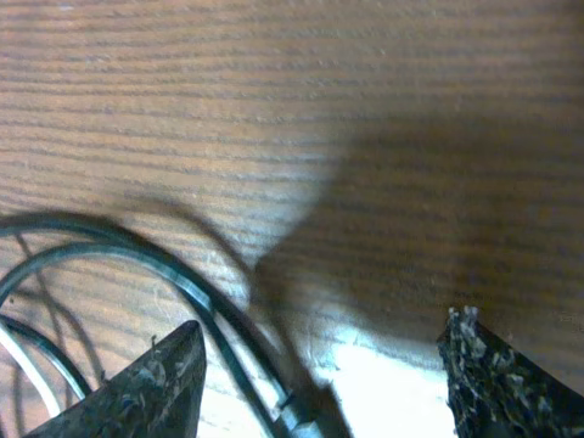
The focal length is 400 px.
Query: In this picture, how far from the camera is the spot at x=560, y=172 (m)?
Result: 0.08
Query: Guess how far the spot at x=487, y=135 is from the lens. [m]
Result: 0.09
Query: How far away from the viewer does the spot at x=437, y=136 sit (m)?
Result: 0.09
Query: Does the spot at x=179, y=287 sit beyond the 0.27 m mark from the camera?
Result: No
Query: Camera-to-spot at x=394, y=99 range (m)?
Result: 0.09
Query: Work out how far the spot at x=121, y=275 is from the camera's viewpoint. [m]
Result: 0.13
